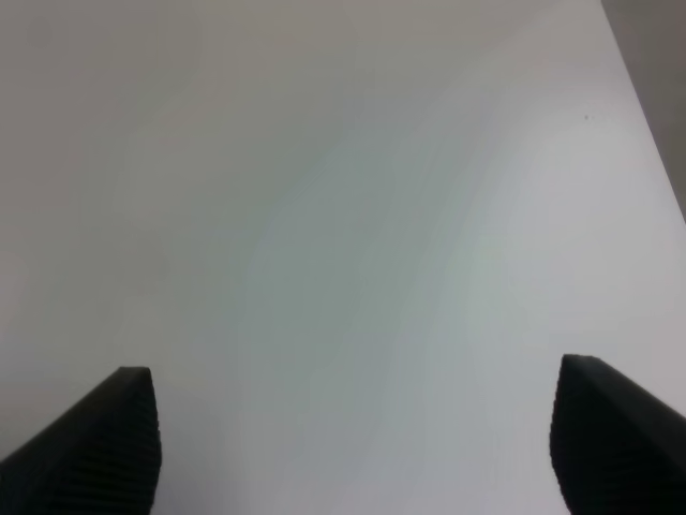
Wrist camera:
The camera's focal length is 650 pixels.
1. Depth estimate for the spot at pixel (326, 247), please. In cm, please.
around 36.3 centimeters
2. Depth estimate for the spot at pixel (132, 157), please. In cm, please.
around 37.7 centimeters
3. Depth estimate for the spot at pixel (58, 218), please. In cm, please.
around 34.5 centimeters
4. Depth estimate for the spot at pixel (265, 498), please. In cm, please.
around 28.6 centimeters
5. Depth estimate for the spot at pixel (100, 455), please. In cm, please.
around 9.5 centimeters
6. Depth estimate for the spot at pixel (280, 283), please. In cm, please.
around 34.5 centimeters
